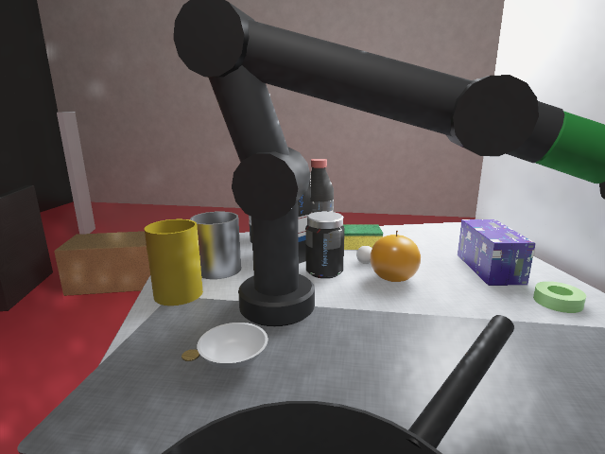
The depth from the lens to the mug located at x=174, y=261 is 537 millimetres.
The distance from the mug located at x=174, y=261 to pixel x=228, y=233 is 118 millimetres.
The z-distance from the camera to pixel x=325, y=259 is 630 millimetres.
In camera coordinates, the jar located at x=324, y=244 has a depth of 622 millimetres.
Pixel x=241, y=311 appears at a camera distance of 522 millimetres.
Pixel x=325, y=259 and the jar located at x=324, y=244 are 26 millimetres apart.
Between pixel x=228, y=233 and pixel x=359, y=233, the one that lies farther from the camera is pixel x=359, y=233.
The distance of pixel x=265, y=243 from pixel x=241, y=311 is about 106 millimetres.
